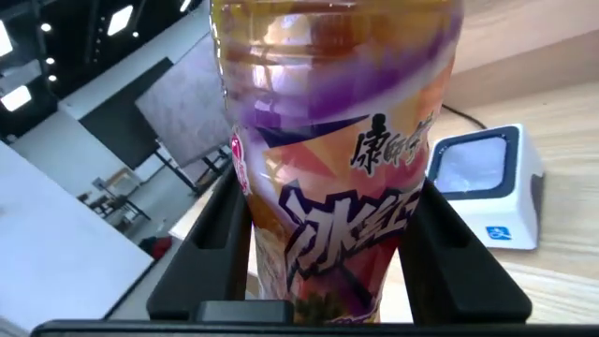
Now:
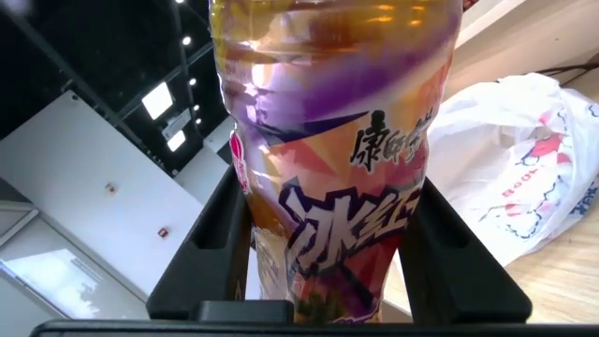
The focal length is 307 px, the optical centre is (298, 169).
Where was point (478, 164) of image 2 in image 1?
hidden
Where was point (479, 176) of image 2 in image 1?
hidden
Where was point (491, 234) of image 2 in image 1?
hidden
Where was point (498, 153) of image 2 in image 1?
hidden
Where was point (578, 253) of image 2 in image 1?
hidden
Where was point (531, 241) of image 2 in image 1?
hidden
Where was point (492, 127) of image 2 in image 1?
hidden
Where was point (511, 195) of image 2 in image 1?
hidden
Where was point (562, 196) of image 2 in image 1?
hidden
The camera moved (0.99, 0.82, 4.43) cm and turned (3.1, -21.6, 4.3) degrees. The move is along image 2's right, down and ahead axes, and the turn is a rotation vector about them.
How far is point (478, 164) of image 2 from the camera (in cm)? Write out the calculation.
Match in image 1: hidden, so can't triangulate
Depth by eye ≈ 54.0 cm
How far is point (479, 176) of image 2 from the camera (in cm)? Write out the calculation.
Match in image 1: hidden, so can't triangulate
Depth by eye ≈ 51.5 cm
